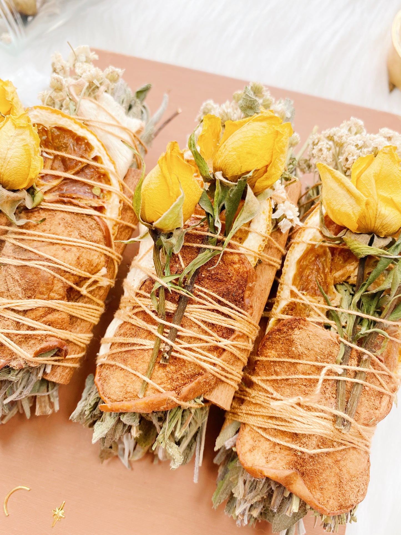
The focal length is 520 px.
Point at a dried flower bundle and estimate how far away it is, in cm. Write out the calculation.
Position in the image: (189, 279)
Edges: (125, 461), (261, 87)
Apparent size = √((261 − 125)² + (461 − 87)²) = 398 px
True size ≈ 14.0 cm
Distance from the camera = focal length × true size / apparent size = 520 × 14.0 / 398 = 18.3 cm
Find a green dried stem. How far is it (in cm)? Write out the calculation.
Position in the image: (347, 352)
Edges: (338, 428), (365, 256)
Apparent size = √((365 − 338)² + (428 − 256)²) = 174 px
True size ≈ 6.0 cm
Distance from the camera = focal length × true size / apparent size = 520 × 6.0 / 174 = 17.9 cm
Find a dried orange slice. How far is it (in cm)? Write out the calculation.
Position in the image: (77, 169)
Edges: (36, 106), (115, 225)
Apparent size = √((115 − 36)² + (225 − 106)²) = 143 px
True size ≈ 5.6 cm
Distance from the camera = focal length × true size / apparent size = 520 × 5.6 / 143 = 20.4 cm
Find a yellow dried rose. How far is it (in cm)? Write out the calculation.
Position in the image: (247, 147)
Edges: (198, 141), (286, 153)
Apparent size = √((286 − 198)² + (153 − 141)²) = 89 px
True size ≈ 2.9 cm
Distance from the camera = focal length × true size / apparent size = 520 × 2.9 / 89 = 16.9 cm
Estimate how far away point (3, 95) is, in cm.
18.5
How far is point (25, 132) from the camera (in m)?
0.178
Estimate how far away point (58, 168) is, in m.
0.204
